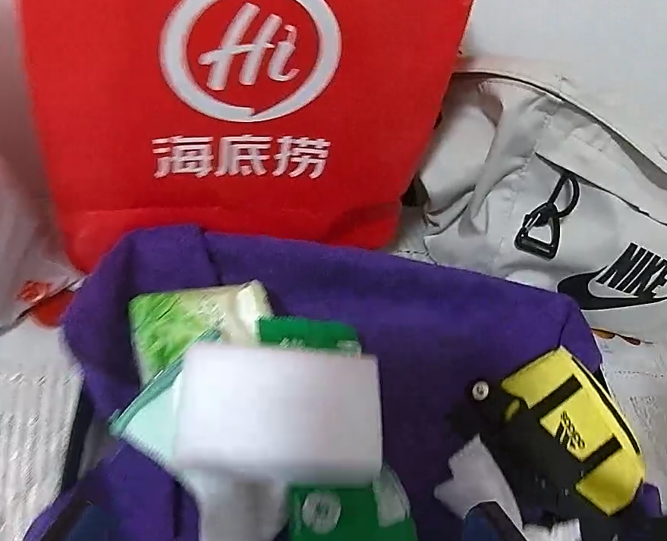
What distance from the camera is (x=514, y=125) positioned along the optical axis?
280mm

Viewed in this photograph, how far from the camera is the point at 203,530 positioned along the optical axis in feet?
0.545

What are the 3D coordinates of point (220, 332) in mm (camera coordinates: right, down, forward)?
(-55, 30, 223)

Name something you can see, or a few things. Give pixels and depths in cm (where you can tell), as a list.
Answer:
- purple cloth bag (353, 320)
- red paper bag (246, 47): 21.0 cm
- blurred white sponge block (278, 412): 17.0 cm
- yellow pouch (574, 435): 25.2 cm
- grey Nike bag (596, 214): 29.8 cm

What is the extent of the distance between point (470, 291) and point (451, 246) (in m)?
0.047

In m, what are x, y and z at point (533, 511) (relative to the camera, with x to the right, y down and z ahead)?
(0.118, 0.130, 0.222)

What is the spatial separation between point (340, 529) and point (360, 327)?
0.480ft

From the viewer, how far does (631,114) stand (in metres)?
0.296

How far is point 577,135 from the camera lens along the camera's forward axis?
0.907ft

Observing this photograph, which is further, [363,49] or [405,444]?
[405,444]

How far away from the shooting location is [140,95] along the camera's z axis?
0.213 m

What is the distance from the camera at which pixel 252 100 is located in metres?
0.233

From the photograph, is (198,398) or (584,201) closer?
(198,398)

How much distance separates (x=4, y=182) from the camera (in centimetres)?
22.3

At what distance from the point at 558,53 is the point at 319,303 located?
1.114 feet

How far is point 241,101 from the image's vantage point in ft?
0.761

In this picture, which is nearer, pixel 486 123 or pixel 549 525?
pixel 549 525

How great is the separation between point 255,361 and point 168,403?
0.172ft
